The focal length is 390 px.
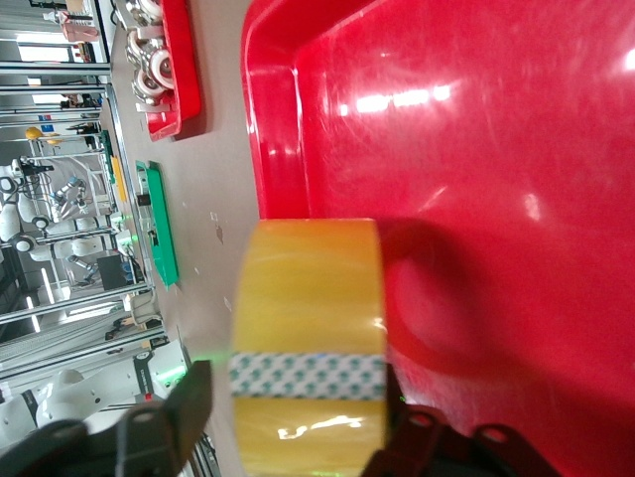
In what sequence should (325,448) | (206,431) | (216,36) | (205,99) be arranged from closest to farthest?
(325,448)
(216,36)
(205,99)
(206,431)

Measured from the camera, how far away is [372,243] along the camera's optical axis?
141 mm

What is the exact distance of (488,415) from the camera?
16.3cm

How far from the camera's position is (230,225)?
46.5 centimetres

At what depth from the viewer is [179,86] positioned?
440mm

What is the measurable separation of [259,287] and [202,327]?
0.72 m

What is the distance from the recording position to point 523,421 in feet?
0.49

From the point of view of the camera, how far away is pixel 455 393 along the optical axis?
17.8cm

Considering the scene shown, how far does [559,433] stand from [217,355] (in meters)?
0.66

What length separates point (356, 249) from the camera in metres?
0.14

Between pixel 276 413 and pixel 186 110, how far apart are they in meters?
0.42

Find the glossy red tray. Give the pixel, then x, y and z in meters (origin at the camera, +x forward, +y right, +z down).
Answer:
(476,148), at (0.142, 0.058, -0.034)

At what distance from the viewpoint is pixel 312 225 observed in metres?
0.16

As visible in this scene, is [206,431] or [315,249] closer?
[315,249]

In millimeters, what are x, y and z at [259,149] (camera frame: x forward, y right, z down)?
(256, -40, -60)

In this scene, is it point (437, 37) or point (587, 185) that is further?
point (437, 37)

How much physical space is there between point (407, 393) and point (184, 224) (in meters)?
0.65

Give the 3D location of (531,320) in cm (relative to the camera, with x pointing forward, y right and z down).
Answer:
(13.7, 7.6, 2.9)
